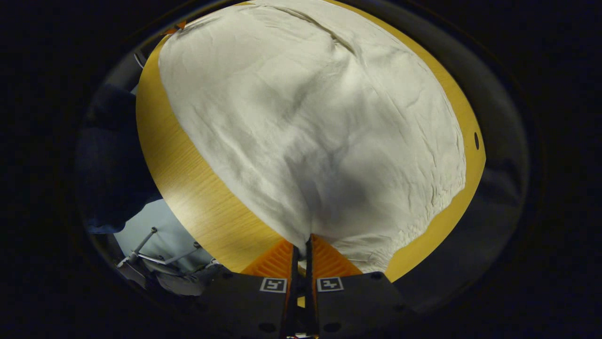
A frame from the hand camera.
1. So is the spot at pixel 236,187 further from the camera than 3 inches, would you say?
Yes.
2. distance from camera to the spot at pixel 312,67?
0.114 meters.
